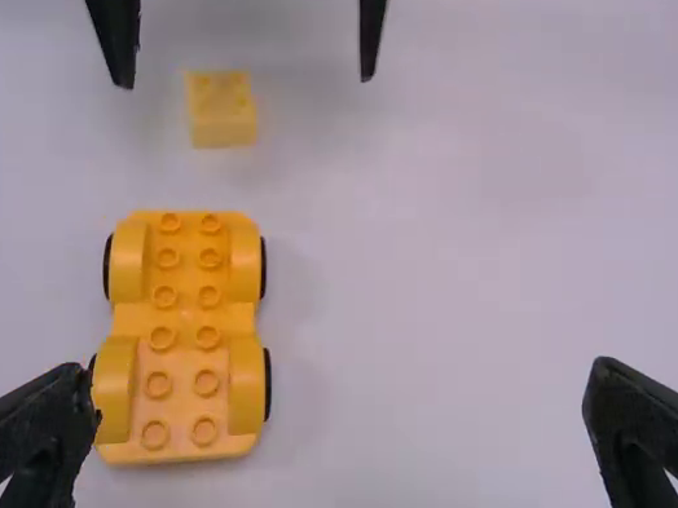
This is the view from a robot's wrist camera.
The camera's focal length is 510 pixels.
Question: Along the gripper frame's vertical axis, how far is the pale yellow plastic block at pixel 220,100 from where the gripper points?
Answer: Up: 0.007 m

Question: To get my fingers lined up with the yellow build at pixel 183,365, which way and how far do I move sideways?
Answer: Left: 0.054 m

Question: Teleop check — nudging the hand 0.04 m forward, would it still be short of the yellow build at pixel 183,365? (Y/N)
Answer: Y

Question: Quick one: lateral offset from the jaws to the pale yellow plastic block at pixel 220,100?
Answer: Left: 0.060 m

